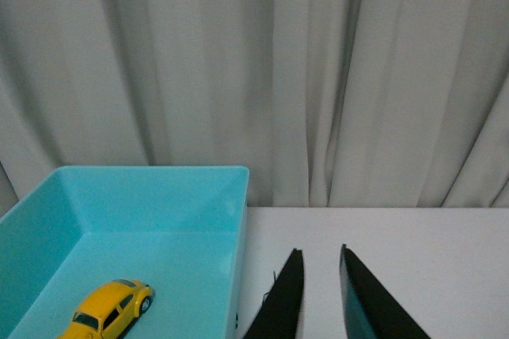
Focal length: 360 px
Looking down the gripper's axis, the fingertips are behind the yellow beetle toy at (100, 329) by 13 centimetres.
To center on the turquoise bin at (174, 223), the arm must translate left.
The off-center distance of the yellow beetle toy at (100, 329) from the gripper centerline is 17 centimetres to the left.
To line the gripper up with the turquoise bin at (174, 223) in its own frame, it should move 15 centimetres to the left and 23 centimetres down.
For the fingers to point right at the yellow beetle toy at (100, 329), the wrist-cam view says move down.
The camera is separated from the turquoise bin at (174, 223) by 49 centimetres.
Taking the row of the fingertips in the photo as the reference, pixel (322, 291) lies below it.
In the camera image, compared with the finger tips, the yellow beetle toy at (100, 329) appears lower.
